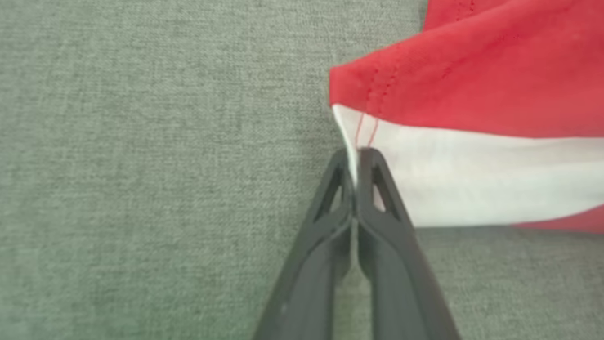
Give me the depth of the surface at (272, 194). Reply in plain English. In this image, the depth of the surface at (272, 194) is roughly 4.8in.
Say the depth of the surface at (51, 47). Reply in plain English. The surface at (51, 47) appears at a camera distance of 5.4in.
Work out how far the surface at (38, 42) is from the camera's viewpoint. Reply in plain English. The z-distance from the camera to the surface at (38, 42) is 5.4in.
